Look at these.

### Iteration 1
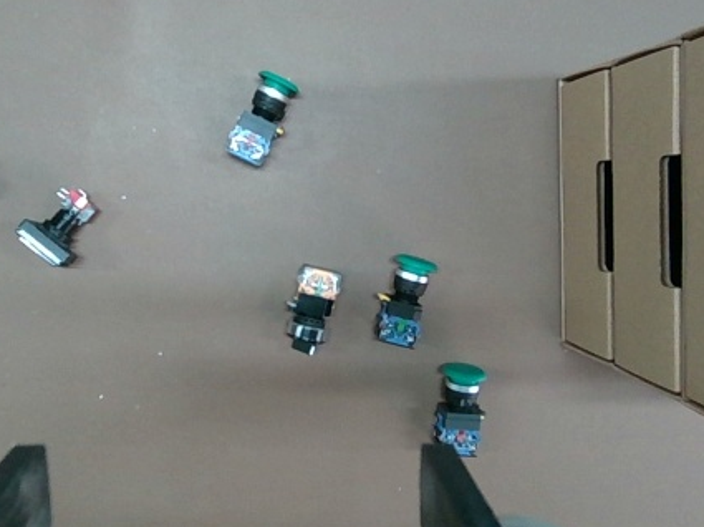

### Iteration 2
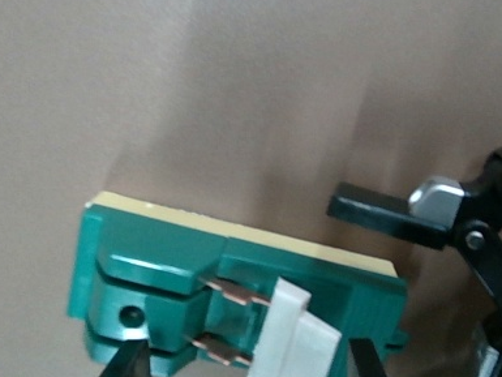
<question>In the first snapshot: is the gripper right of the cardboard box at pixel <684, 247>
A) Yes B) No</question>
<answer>B)</answer>
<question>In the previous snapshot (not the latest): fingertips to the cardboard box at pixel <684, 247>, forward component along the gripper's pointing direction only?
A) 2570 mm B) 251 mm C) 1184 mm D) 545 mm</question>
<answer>B)</answer>
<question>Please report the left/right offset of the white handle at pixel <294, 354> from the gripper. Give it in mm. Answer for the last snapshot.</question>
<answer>16 mm right</answer>
